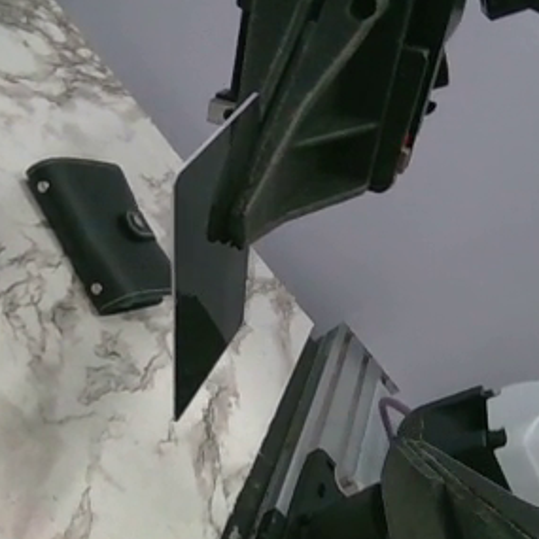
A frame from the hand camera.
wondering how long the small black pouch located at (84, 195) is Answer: 10.7 centimetres.
